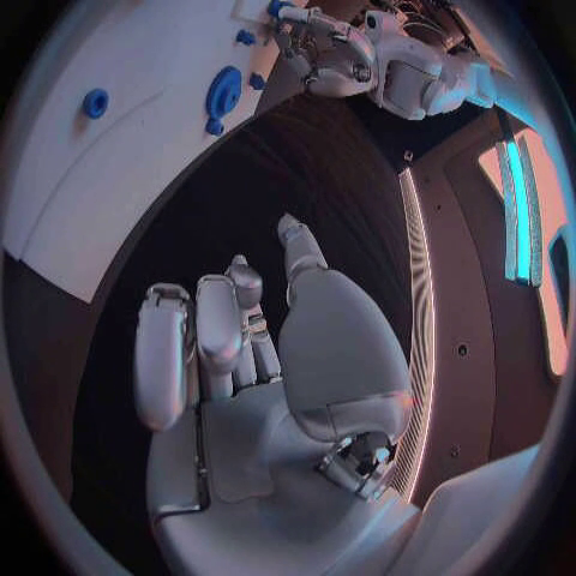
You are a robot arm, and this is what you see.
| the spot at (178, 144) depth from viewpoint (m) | 0.137 |
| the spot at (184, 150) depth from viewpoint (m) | 0.155 |
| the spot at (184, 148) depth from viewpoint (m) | 0.152 |
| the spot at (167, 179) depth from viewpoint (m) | 0.158 |
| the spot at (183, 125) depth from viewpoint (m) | 0.123 |
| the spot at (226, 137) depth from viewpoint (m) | 0.242 |
